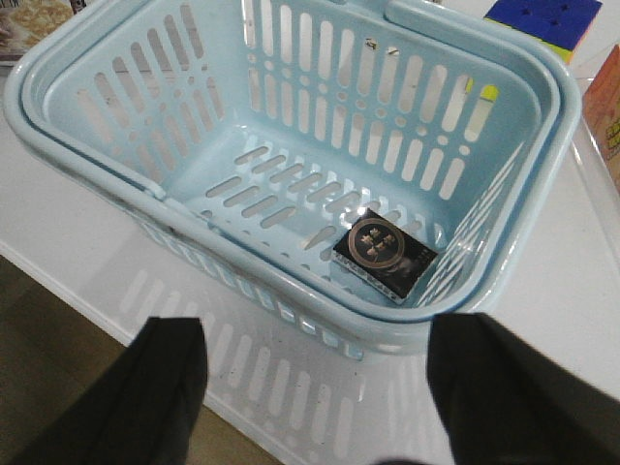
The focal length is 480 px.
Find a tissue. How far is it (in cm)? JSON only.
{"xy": [385, 252], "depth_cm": 40.2}
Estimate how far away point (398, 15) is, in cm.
33.4
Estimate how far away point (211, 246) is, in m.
0.24
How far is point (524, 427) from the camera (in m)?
0.08
